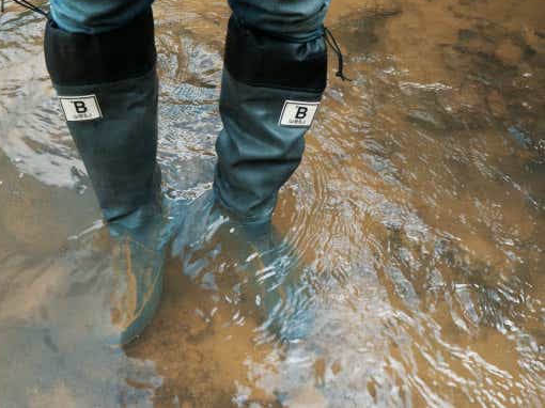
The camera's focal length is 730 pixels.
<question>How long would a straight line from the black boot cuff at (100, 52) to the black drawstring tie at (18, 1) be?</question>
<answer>0.203 metres</answer>
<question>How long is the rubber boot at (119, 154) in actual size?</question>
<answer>0.425 metres</answer>
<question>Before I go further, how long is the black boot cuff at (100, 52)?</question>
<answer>0.146 metres</answer>
